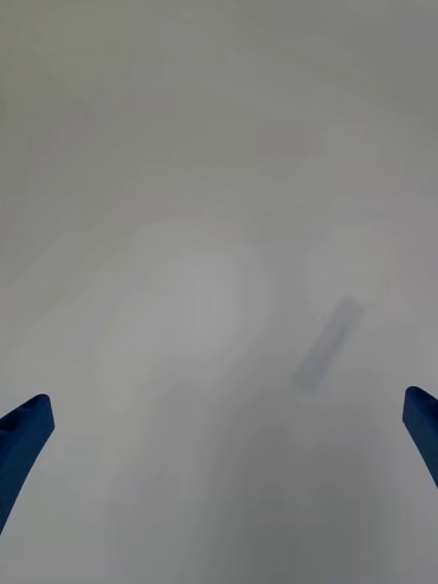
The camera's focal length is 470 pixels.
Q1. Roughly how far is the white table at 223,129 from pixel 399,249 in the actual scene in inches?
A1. 6.8 inches

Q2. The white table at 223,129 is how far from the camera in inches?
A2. 15.0 inches

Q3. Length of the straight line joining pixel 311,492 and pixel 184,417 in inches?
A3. 4.3 inches

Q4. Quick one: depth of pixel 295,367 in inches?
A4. 14.0 inches

